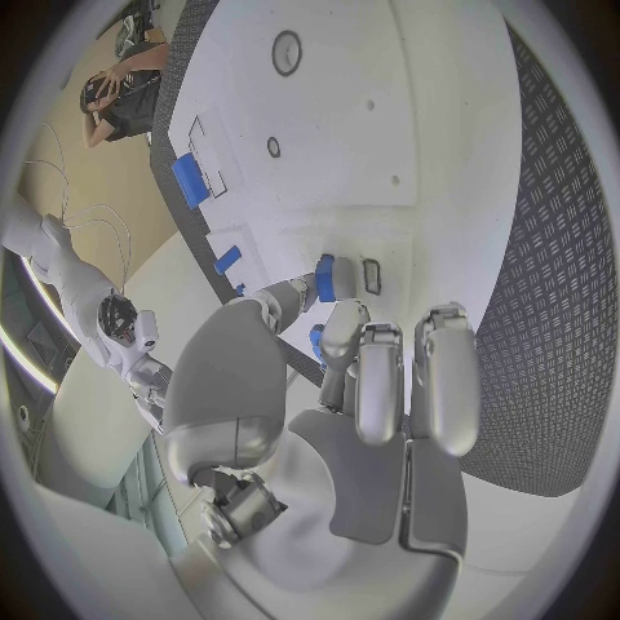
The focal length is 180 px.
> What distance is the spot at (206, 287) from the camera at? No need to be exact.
142 cm.
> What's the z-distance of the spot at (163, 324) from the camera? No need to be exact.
118 cm.
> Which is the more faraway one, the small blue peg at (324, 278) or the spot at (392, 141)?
The small blue peg at (324, 278).
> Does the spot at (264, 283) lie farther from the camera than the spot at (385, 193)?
Yes.
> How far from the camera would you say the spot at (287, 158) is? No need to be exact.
10 cm.
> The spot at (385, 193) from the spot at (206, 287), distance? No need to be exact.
168 cm.
